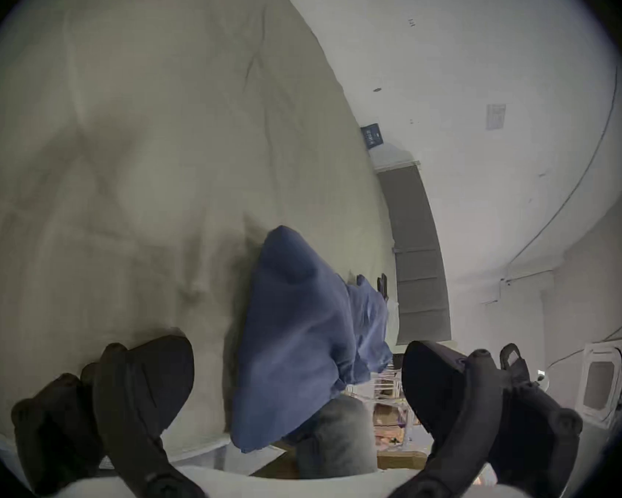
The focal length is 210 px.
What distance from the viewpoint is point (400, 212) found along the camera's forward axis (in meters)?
1.178

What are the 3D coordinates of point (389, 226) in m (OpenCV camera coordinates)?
(0.433, -0.122, 1.098)

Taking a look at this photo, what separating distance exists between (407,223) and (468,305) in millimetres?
4331

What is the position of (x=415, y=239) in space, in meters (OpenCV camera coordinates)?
(0.584, -0.050, 1.081)

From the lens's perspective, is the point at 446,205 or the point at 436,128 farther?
the point at 446,205

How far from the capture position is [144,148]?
6.6 centimetres

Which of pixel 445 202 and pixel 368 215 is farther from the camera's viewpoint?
pixel 445 202

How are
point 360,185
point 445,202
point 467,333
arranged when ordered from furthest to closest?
point 467,333, point 445,202, point 360,185

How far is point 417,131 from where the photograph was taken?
1099 millimetres

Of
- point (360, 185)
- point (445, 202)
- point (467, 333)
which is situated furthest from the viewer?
point (467, 333)

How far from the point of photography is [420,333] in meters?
0.893

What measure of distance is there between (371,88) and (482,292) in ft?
16.548

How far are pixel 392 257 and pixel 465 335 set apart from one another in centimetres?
439.1

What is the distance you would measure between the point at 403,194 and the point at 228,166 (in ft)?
4.267

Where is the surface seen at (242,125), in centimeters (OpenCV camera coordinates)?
(-5.0, -9.2, 13.2)

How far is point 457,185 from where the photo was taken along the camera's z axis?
59.39 inches

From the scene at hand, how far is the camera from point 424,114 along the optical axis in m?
0.973

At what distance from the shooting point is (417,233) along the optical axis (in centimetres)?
108.9

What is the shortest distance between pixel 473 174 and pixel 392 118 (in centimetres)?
95.5

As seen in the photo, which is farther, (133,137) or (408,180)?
(408,180)

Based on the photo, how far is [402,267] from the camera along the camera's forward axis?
1050 millimetres

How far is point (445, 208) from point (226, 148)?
2257mm

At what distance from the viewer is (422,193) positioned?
117.1cm
